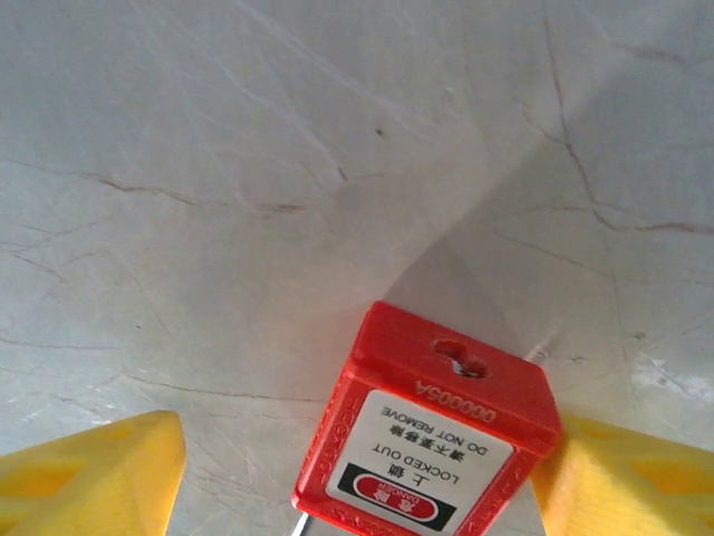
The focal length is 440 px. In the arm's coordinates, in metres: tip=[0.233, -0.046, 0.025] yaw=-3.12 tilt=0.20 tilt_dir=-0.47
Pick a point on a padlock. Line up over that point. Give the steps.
Padlock: pixel (430, 448)
Where the gripper would land: (354, 435)
Error right in the picture ≈ 0.015 m
Error up in the picture ≈ 0.009 m (measured parallel to the ground, though from here the point appears below the landing spot)
Picture right, in the arm's axes = (cos(yaw), sin(yaw)) = (cos(-3.12), sin(-3.12)) = (-1.000, -0.022)
Picture up, in the arm's axes = (-sin(yaw), cos(yaw)) = (0.022, -1.000)
Move = error right × picture right + error up × picture up = 0.015 × (-1.000, -0.022) + 0.009 × (0.022, -1.000) = (-0.015, -0.009) m
Goal = tip + move = (0.233, -0.046) + (-0.015, -0.009) = (0.218, -0.055) m
Length of the move = √((-0.015)² + (-0.009)²) = 0.017 m
Lined up before moving (within 0.02 m)? 0.017 < 0.02, so yes
